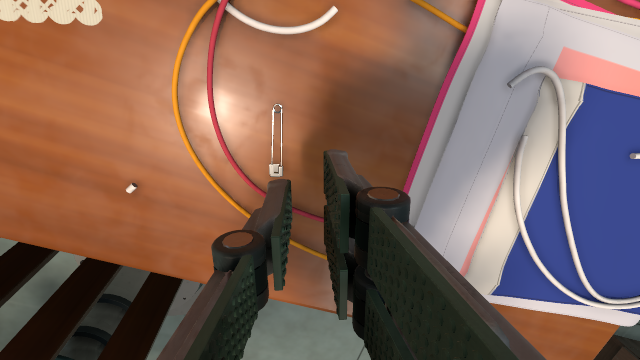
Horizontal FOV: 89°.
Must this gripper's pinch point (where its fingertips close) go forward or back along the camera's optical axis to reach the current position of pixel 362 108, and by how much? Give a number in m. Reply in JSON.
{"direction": "forward", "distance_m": 0.071}

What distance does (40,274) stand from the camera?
3.717ft

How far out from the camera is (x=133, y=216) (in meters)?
0.261

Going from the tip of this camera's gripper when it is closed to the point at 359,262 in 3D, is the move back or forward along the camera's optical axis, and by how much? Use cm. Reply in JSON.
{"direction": "back", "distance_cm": 5.1}

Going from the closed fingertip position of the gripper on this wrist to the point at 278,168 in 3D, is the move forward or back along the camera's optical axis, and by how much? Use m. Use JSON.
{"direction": "forward", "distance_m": 0.079}

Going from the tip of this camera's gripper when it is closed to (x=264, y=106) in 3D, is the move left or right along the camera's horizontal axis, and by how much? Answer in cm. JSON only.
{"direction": "left", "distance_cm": 3.5}

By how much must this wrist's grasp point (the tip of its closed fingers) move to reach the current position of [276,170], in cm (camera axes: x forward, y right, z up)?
(8.2, -2.8, 2.6)

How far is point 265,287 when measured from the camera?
126 millimetres

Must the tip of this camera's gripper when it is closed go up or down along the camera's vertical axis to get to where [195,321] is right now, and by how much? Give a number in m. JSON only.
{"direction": "down", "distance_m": 0.022}

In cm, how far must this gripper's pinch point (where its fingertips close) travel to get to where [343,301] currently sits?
5.1

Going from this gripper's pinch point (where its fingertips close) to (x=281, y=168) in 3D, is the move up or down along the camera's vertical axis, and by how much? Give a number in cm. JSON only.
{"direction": "up", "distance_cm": 2.8}

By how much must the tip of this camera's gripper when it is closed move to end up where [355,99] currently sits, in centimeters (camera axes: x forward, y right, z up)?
(6.8, 3.3, 7.9)

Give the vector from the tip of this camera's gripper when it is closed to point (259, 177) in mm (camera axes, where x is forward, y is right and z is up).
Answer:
(83, -42, 21)

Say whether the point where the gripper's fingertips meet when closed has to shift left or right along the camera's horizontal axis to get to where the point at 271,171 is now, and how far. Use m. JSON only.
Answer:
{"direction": "left", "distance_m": 0.032}

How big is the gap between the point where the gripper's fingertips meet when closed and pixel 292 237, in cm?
10.9

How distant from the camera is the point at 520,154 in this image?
25.7 centimetres

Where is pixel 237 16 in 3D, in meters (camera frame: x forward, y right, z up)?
(0.214, -0.054, 0.108)
